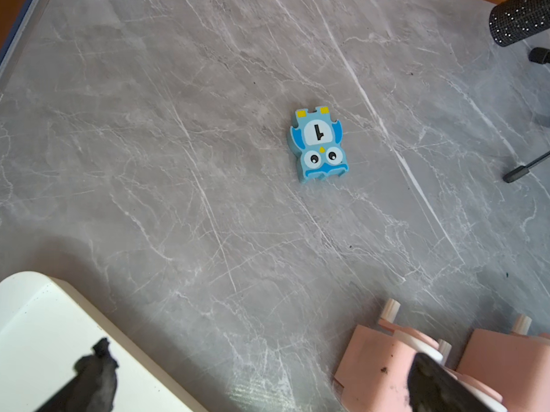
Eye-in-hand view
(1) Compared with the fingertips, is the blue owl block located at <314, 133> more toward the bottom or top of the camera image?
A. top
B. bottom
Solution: A
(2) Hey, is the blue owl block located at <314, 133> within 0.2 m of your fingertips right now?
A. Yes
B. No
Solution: B
